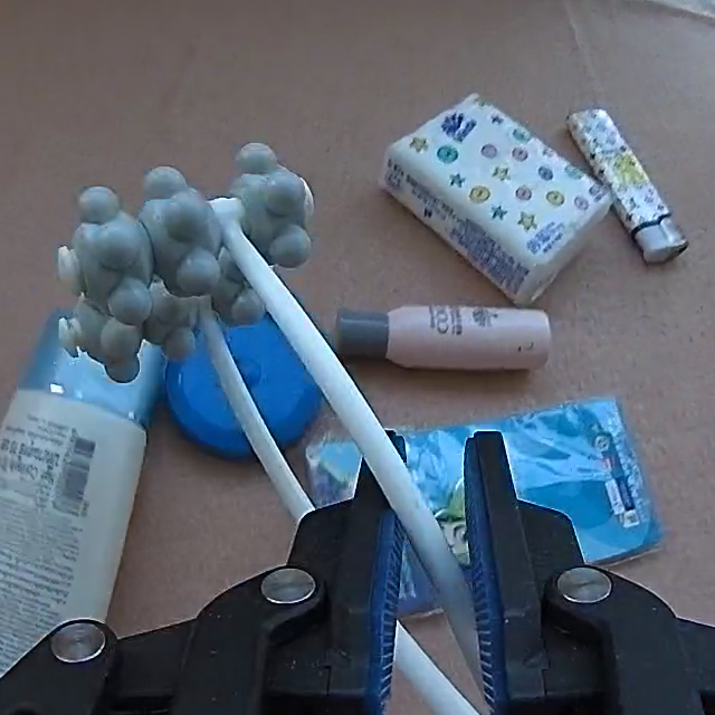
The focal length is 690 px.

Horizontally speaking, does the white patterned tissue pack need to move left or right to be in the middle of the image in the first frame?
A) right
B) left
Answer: B) left
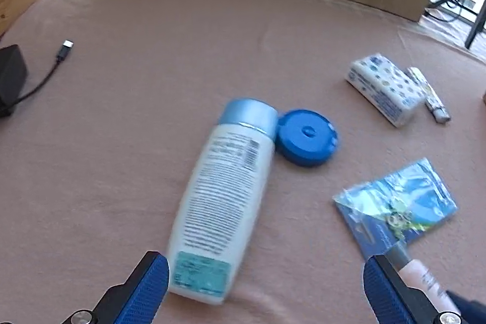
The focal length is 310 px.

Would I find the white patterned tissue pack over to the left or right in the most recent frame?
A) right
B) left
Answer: A) right
